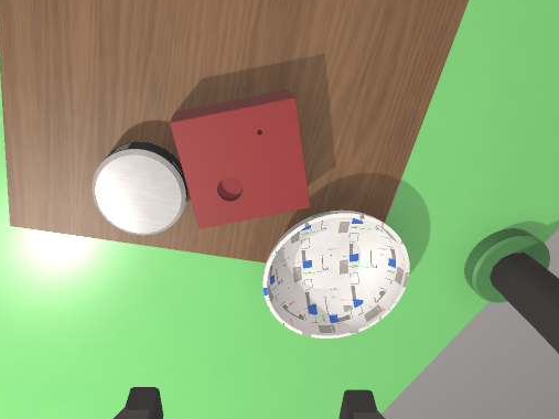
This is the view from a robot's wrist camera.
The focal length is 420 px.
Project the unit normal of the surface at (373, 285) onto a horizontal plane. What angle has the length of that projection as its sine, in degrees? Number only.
40
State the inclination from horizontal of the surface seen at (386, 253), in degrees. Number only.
46
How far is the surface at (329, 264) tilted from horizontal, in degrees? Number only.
0
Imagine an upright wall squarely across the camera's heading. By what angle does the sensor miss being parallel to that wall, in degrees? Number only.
66
